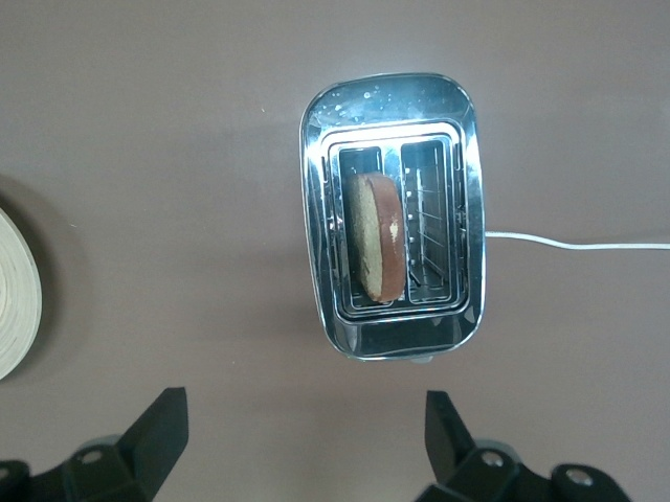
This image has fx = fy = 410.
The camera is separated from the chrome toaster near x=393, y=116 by 13.1 in.
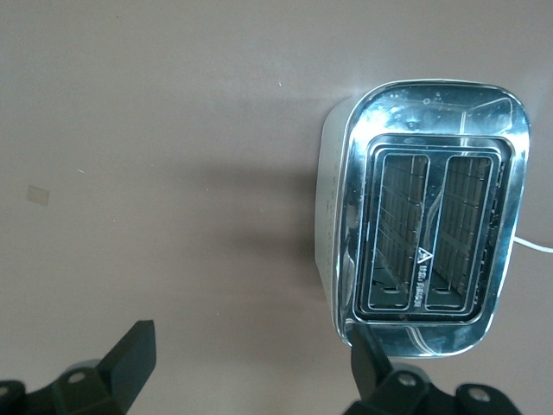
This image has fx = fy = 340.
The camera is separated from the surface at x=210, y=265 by 19.2 in.
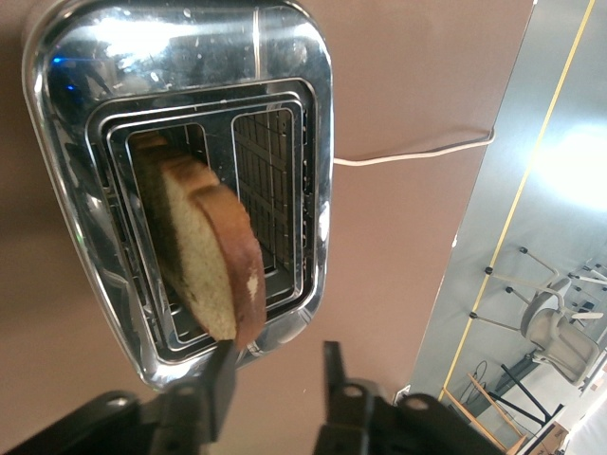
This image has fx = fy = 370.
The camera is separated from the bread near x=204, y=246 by 7.1 in.
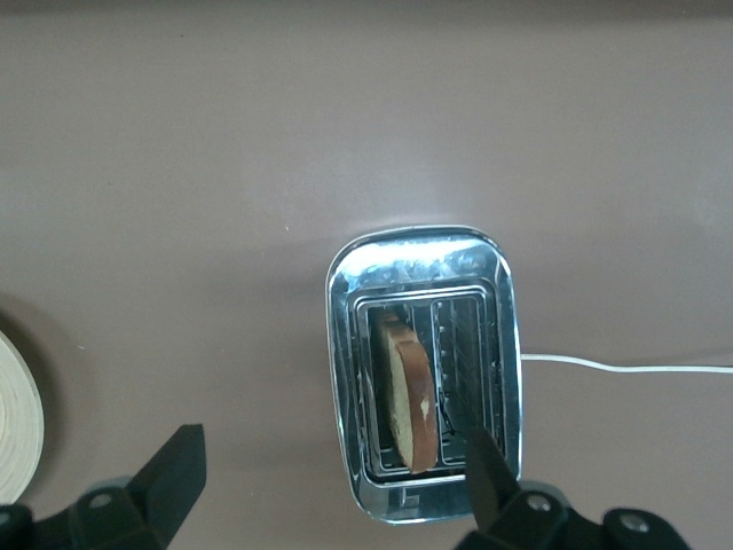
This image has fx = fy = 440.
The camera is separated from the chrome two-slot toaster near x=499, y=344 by 14.1 in.
